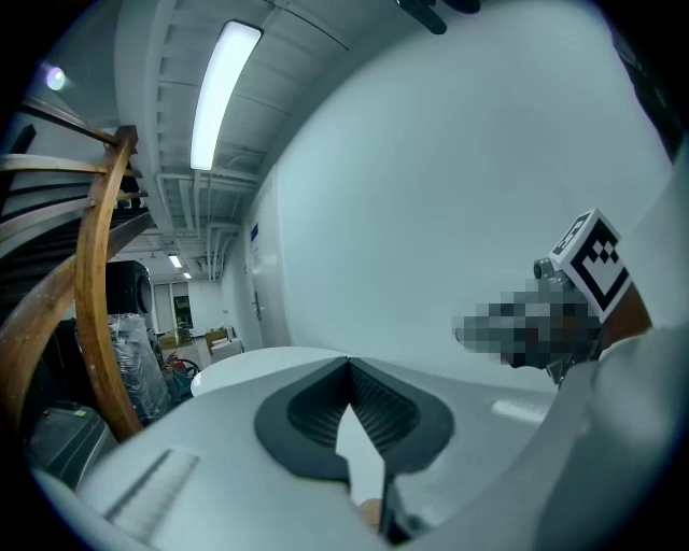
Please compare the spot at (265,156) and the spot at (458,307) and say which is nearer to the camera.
the spot at (458,307)
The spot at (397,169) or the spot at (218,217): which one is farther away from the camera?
the spot at (218,217)
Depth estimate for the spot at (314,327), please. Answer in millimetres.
836 millimeters
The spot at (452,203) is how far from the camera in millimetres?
363 millimeters
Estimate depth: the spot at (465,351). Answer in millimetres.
363 millimeters
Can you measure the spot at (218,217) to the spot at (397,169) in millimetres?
2554 millimeters
